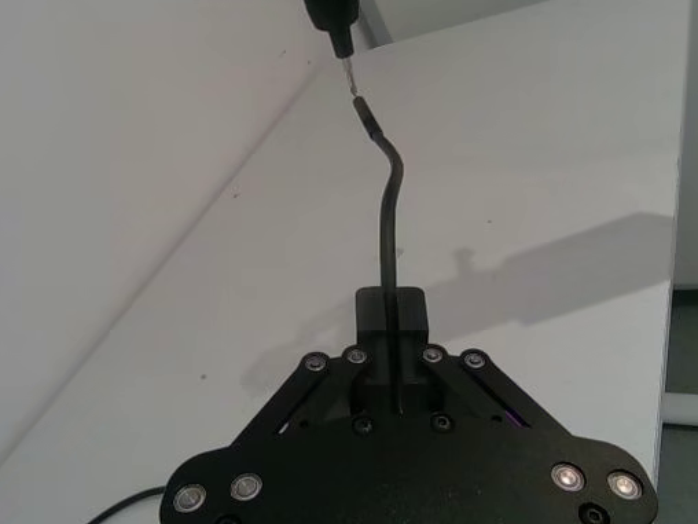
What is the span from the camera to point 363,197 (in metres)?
0.548

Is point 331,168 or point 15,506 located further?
point 331,168

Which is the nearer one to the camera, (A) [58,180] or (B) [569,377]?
(B) [569,377]

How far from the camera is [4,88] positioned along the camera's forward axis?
0.501 meters

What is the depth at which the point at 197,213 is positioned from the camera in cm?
69.0

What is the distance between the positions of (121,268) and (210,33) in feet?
1.078

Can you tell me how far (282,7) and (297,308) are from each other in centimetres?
56.7

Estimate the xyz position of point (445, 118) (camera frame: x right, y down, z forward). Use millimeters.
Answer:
(109, -160, 599)

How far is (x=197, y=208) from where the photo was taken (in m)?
0.691

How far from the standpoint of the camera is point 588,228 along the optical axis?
0.394m

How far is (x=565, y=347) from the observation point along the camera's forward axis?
0.331 m

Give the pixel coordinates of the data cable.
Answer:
(388,209)

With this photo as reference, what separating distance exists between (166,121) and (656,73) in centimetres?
53.4

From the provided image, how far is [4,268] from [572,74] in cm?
59.3

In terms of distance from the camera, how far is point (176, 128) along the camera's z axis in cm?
66.4

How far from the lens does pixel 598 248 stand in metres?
0.377

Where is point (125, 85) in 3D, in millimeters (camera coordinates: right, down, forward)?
(-246, -194, 604)
